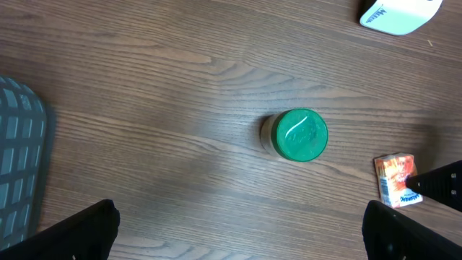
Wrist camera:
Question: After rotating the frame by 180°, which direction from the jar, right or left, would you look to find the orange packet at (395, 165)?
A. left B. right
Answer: A

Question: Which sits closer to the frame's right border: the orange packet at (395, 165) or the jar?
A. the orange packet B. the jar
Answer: A

